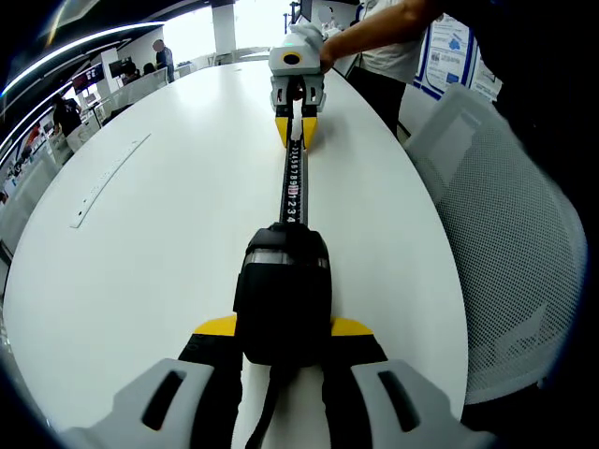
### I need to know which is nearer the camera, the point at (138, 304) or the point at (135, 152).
point at (138, 304)

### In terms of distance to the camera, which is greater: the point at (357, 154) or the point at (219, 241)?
point at (357, 154)

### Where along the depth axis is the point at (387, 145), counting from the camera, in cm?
31.8

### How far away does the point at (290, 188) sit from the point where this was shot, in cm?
22.5

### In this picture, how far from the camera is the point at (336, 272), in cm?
17.2

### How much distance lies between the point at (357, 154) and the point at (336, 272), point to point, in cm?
20.6

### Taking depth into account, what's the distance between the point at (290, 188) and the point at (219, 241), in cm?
9.9

